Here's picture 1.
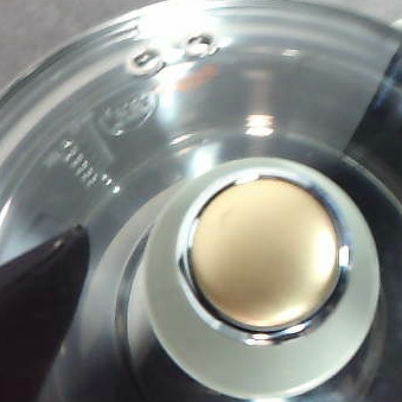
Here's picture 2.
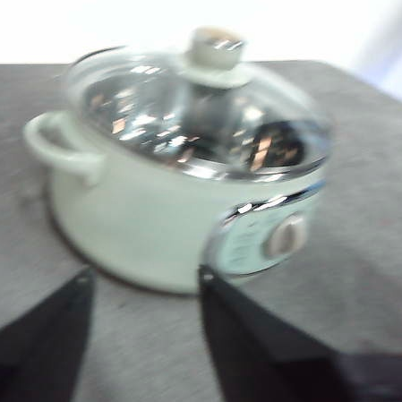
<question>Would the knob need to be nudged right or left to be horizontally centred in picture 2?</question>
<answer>Left</answer>
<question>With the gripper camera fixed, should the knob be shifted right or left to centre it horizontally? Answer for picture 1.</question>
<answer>Left</answer>
